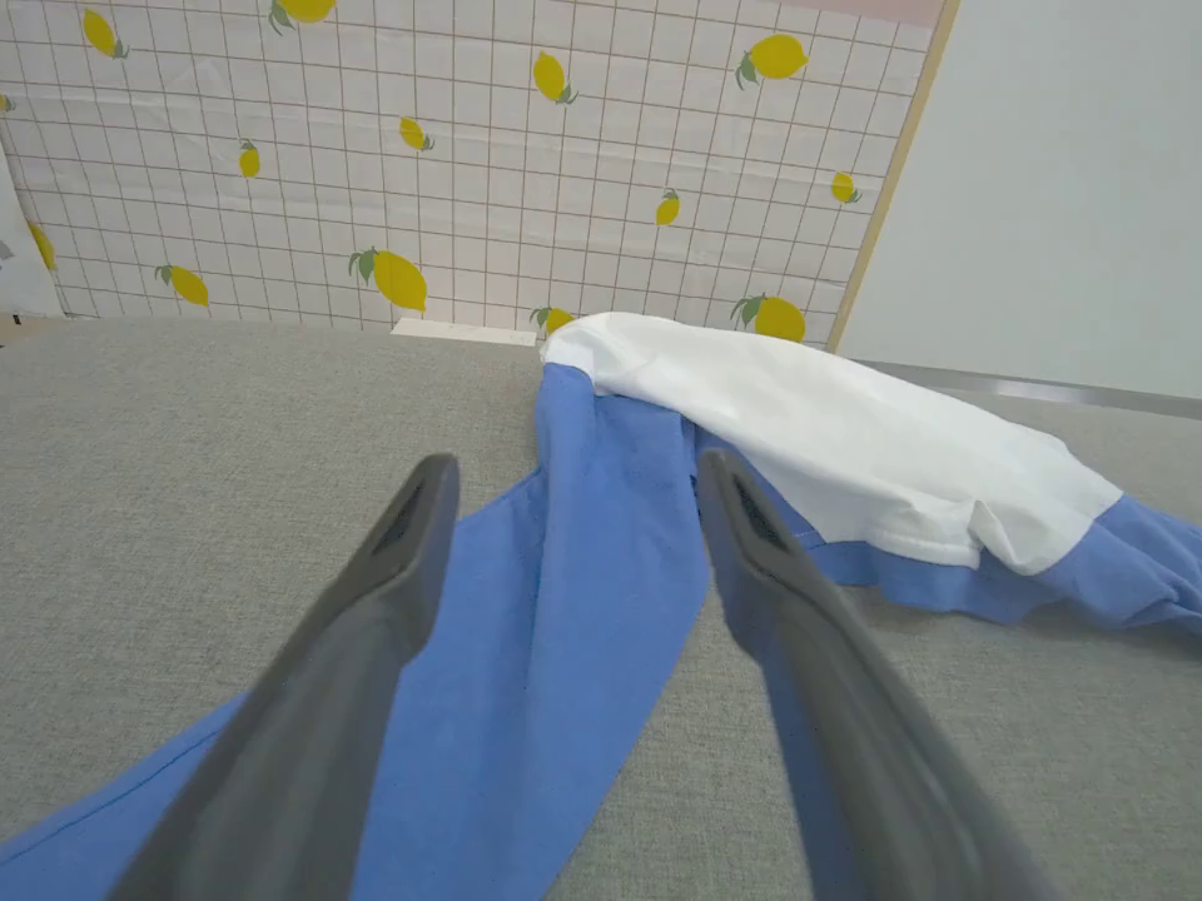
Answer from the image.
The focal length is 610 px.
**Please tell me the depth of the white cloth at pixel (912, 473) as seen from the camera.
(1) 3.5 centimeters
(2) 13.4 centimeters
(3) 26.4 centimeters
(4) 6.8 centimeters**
3

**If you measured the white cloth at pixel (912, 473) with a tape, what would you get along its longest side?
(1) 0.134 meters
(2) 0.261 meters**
2

